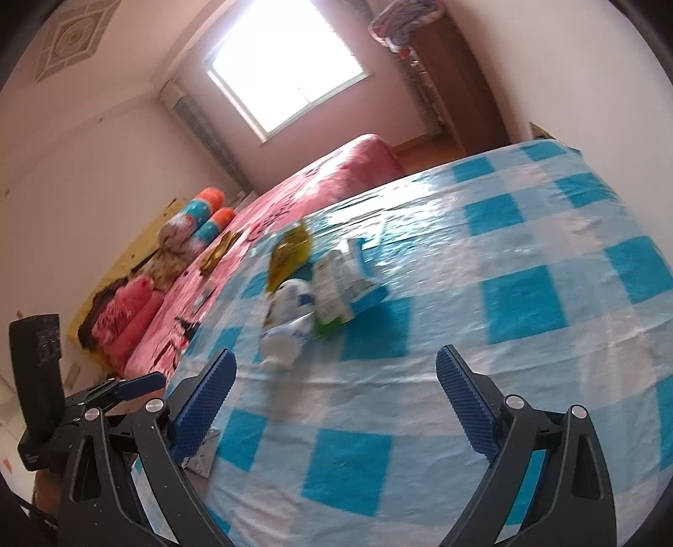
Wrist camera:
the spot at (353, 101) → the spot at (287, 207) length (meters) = 1.815
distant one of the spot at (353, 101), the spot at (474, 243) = spot at (353, 101)
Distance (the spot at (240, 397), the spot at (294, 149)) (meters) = 2.903
